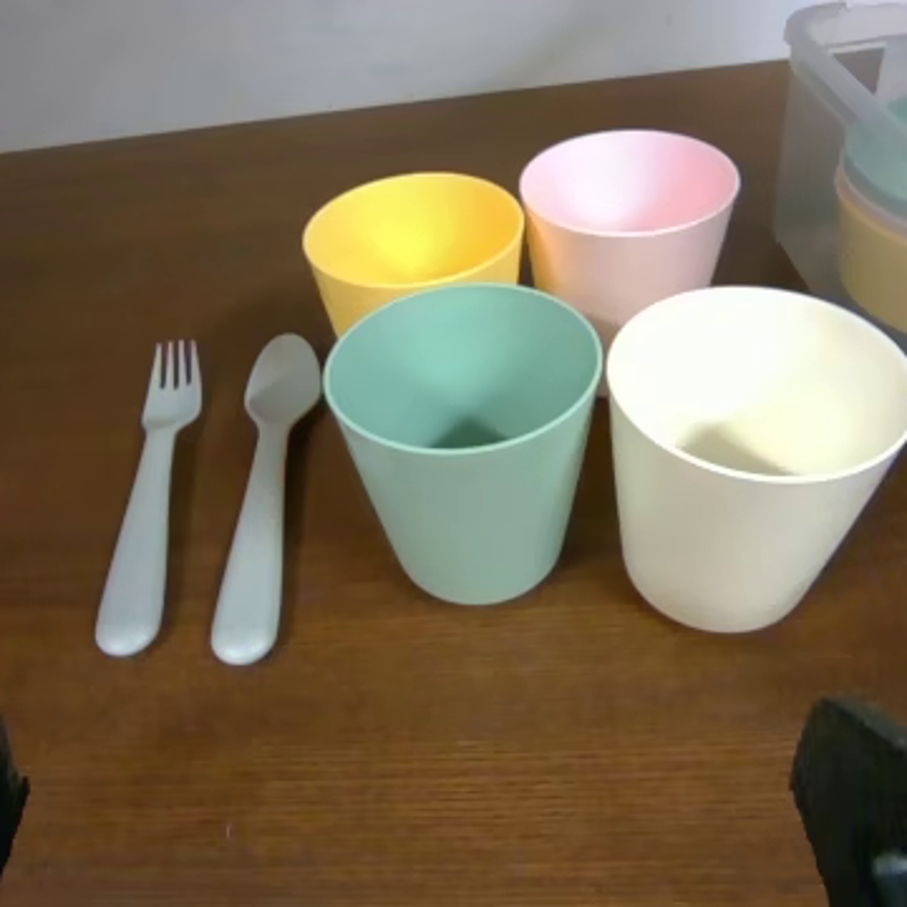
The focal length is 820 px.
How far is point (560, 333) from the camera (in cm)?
24.4
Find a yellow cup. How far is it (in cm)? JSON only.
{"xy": [422, 230], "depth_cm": 31.9}
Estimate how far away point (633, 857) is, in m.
0.212
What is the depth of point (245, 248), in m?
0.460
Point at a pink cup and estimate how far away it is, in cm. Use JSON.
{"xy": [628, 190], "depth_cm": 32.1}
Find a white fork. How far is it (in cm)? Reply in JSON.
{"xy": [129, 603], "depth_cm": 28.4}
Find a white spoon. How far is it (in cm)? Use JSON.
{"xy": [280, 391], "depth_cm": 35.2}
